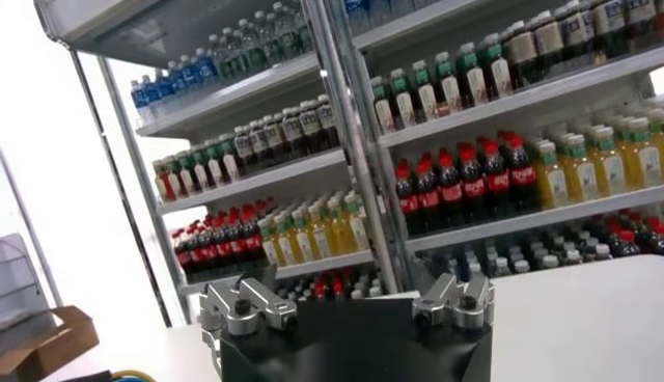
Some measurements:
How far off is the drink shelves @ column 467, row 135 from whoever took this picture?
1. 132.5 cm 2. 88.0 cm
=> 1. 132.5 cm
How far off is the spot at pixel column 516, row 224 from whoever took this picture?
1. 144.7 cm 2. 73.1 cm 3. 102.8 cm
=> 3. 102.8 cm
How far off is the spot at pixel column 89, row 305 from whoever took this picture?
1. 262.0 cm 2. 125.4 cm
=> 1. 262.0 cm
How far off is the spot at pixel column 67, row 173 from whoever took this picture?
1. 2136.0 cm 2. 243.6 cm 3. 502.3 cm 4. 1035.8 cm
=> 2. 243.6 cm
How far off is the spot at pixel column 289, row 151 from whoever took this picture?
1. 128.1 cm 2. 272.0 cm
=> 1. 128.1 cm
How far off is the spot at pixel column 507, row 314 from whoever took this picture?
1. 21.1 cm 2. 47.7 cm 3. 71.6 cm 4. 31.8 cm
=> 2. 47.7 cm
